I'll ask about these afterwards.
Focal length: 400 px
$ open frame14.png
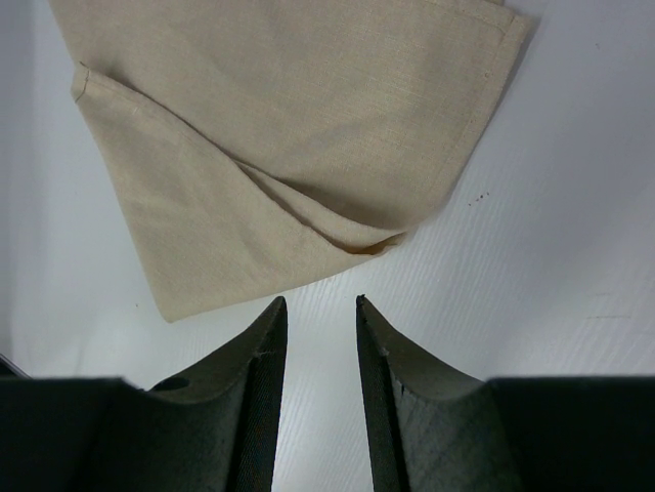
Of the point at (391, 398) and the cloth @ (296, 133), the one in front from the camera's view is the point at (391, 398).
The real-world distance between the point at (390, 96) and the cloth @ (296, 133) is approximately 71 mm.
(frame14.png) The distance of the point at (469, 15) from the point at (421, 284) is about 164 mm.
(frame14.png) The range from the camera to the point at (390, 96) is 254 mm.
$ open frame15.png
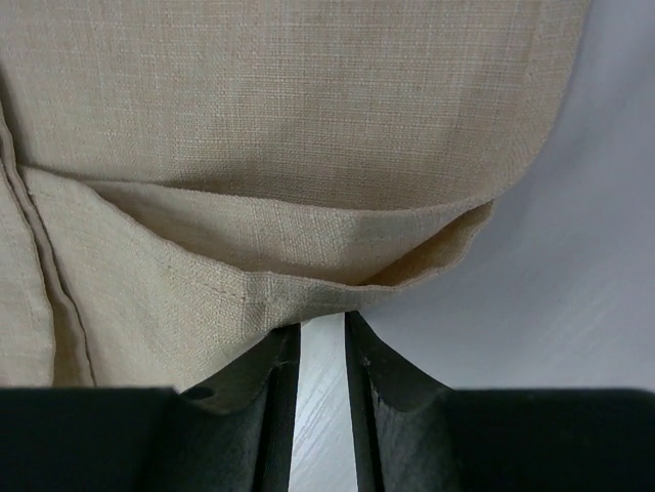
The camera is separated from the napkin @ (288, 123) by 134 mm.
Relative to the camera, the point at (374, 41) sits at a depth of 122 mm.
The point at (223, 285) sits 141 mm from the camera.
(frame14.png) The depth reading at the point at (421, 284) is 272 mm.
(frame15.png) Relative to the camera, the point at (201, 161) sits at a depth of 145 mm.
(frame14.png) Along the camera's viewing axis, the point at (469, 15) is 225 mm out.
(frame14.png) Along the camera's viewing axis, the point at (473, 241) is 252 mm out.
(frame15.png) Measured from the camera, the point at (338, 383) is 171 mm away.
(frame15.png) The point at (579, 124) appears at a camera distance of 113 mm.
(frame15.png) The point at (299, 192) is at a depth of 146 mm.
